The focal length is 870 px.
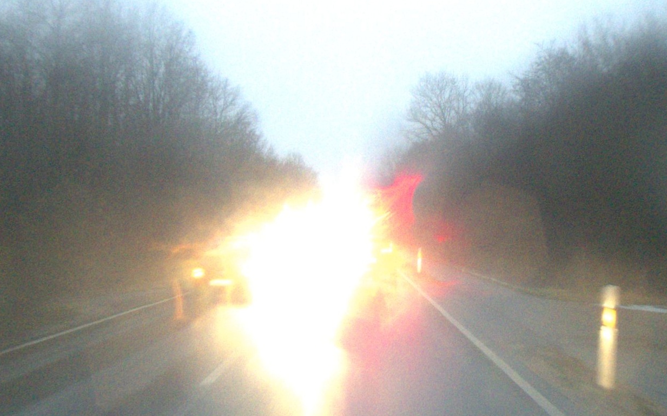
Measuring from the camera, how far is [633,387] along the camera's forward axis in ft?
31.2

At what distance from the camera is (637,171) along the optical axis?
3015 centimetres

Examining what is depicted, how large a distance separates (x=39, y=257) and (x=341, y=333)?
16.8 meters

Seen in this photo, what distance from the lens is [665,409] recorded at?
8496 mm

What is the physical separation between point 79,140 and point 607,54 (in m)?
19.4

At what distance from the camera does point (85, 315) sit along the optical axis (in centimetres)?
1880

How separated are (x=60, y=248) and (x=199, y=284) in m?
15.4

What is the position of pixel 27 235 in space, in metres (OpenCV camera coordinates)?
(-11.94, 1.03, 34.89)

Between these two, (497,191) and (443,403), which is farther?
(497,191)

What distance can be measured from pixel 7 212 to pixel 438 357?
26.7 meters

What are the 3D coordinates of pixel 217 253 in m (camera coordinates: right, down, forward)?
(-2.92, 1.10, 22.20)

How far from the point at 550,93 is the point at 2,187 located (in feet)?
71.9

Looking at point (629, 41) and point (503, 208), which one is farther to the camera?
point (503, 208)

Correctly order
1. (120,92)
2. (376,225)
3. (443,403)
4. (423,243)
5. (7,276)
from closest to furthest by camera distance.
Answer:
(443,403)
(376,225)
(7,276)
(423,243)
(120,92)

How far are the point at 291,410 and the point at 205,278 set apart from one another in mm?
14617

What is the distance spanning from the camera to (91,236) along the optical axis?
116 ft

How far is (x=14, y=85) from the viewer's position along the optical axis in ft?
123

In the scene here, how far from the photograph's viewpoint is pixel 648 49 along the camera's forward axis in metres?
26.5

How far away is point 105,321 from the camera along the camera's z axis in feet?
55.6

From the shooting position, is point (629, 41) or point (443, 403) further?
point (629, 41)

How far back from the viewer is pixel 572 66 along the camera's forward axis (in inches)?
1206

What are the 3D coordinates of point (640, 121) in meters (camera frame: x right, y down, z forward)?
(9.89, -2.67, 27.74)

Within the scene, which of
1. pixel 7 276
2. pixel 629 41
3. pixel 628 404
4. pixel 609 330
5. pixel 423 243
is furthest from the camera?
pixel 423 243
